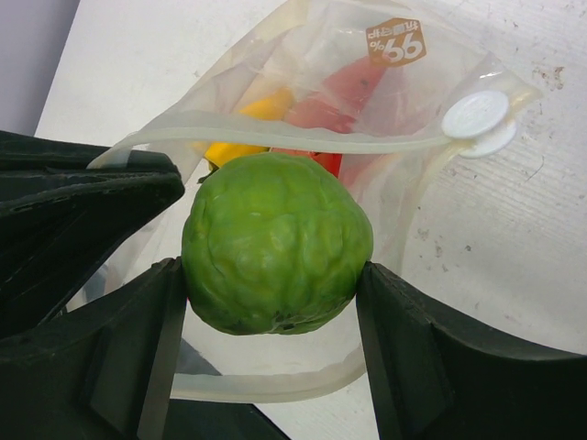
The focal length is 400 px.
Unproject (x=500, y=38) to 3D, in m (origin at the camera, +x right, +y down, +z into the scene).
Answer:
(0.147, -0.129, 0.285)

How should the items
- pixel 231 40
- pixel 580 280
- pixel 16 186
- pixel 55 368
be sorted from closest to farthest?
pixel 55 368 < pixel 16 186 < pixel 580 280 < pixel 231 40

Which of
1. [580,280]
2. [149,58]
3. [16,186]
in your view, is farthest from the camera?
[149,58]

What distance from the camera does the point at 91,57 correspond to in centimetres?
47.8

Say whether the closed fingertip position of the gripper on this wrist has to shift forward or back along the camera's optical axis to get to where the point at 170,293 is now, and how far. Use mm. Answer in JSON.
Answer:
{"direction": "back", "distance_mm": 29}

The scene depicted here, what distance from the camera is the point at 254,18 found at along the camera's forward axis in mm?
375

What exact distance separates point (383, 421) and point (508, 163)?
0.23 m

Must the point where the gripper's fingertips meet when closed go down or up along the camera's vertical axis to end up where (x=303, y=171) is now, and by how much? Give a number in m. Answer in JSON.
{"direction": "up", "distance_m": 0.034}

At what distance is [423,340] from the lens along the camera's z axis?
0.274 feet

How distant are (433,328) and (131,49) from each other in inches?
18.73

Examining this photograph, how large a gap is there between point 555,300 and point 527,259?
0.03 meters

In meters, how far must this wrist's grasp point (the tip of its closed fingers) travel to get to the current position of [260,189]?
0.04

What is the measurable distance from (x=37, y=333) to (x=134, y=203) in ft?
0.19

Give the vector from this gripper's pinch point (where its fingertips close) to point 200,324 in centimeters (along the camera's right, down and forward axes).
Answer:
(-8.6, 8.7, 25.0)

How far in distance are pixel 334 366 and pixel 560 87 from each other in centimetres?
26.0

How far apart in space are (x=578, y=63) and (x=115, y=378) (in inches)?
12.62

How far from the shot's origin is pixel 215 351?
391mm

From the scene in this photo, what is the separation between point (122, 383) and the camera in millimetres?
84

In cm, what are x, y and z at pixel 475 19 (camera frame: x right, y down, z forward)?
(13.2, -14.6, 29.2)

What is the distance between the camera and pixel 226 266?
0.384ft

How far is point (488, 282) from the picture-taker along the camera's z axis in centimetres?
28.7

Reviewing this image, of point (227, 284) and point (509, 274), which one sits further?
point (509, 274)

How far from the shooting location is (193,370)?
1.308 ft

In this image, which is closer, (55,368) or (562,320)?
(55,368)

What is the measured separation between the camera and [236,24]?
38.4cm

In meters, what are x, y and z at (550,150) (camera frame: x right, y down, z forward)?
(0.173, -0.047, 0.271)

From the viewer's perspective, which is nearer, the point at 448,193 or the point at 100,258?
the point at 100,258
